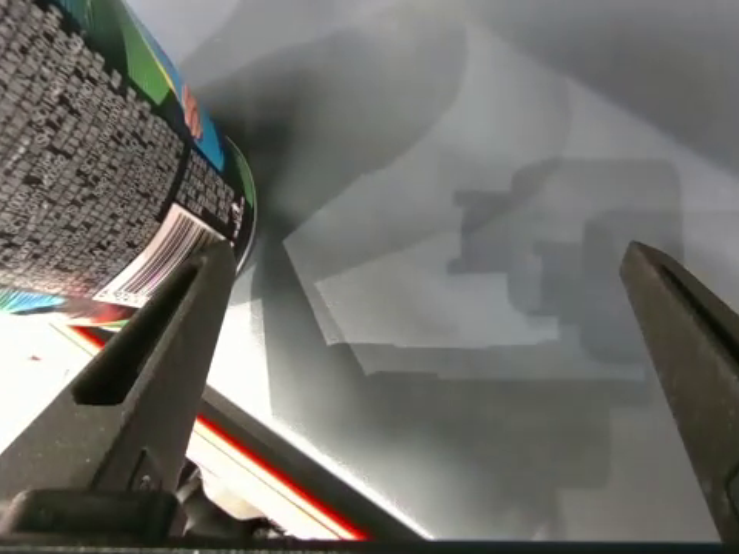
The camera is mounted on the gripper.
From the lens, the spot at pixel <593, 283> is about 0.145 m away.
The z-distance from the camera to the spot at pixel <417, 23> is 0.160 m.
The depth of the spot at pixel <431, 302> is 0.146 m.
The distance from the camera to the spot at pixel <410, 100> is 0.156 m.
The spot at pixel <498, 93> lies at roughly 0.155 m from the camera.
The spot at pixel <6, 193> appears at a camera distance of 0.077 m.
